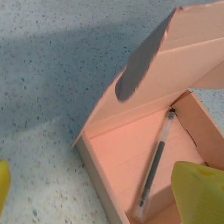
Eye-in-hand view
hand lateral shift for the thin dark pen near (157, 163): right 0.075 meters
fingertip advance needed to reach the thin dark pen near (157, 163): 0.108 meters
